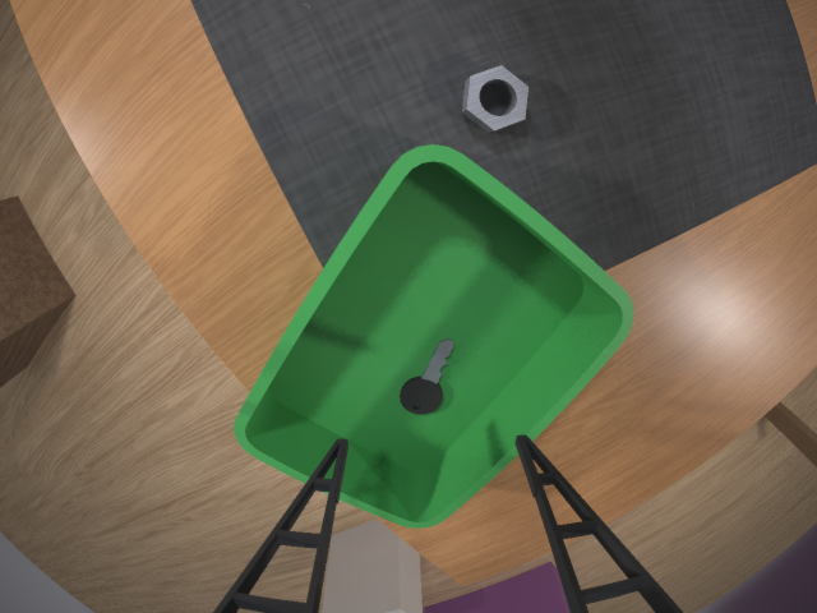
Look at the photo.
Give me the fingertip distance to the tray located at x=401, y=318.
approx. 6 centimetres
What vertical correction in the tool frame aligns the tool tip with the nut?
15 centimetres up
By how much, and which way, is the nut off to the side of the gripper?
3 centimetres to the right
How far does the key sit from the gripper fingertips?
approx. 5 centimetres
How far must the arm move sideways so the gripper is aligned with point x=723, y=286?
19 centimetres to the right
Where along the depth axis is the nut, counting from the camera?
approx. 15 centimetres
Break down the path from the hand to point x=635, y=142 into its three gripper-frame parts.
10 centimetres to the right, 13 centimetres up, 5 centimetres forward
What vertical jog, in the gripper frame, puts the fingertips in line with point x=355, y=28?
18 centimetres up
